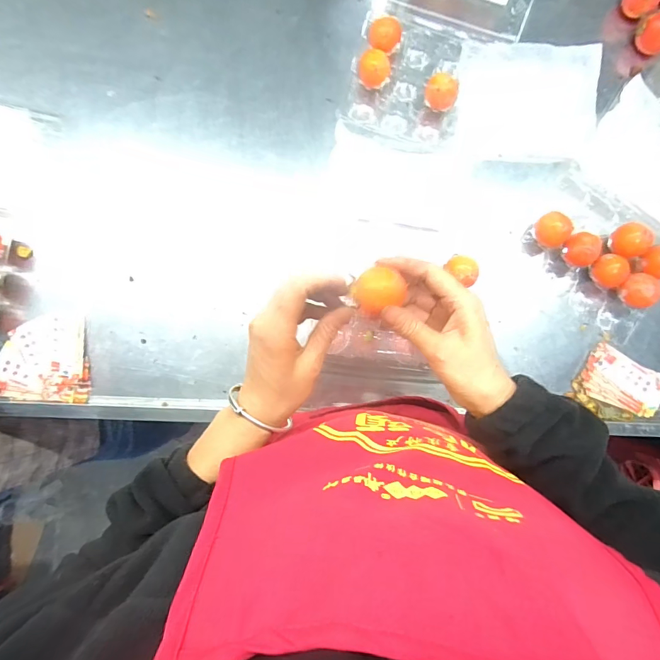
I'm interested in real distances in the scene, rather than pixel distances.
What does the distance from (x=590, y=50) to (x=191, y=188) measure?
1.844 ft

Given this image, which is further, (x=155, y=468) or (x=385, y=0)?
(x=385, y=0)

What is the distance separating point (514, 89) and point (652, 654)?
617 millimetres

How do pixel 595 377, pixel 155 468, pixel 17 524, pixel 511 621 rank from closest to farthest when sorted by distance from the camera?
pixel 511 621
pixel 155 468
pixel 595 377
pixel 17 524

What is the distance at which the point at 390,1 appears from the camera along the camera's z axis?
57.6cm

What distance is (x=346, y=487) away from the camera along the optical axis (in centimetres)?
22.6

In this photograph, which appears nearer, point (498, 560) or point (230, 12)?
point (498, 560)

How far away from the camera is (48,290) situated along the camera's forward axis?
0.57 metres

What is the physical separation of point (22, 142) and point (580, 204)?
2.456 feet

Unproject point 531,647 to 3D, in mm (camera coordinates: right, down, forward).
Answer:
(76, 119, 141)

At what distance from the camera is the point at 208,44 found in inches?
22.78

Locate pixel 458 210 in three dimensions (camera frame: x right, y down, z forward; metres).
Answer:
(0.179, -0.165, 0.560)

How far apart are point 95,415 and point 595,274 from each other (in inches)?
26.65

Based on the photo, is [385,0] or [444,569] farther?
[385,0]

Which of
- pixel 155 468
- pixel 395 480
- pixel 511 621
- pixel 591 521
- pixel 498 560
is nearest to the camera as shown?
pixel 511 621

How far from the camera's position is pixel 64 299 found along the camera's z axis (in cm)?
56.5

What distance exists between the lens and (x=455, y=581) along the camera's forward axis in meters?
0.16

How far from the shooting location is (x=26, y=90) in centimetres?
58.4

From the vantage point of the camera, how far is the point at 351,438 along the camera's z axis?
28.8cm

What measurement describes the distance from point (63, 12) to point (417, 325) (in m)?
0.64

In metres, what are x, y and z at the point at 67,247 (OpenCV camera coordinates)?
(-0.357, -0.110, 0.570)

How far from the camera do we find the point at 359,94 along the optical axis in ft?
1.81

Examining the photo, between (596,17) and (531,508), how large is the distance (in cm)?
68.9
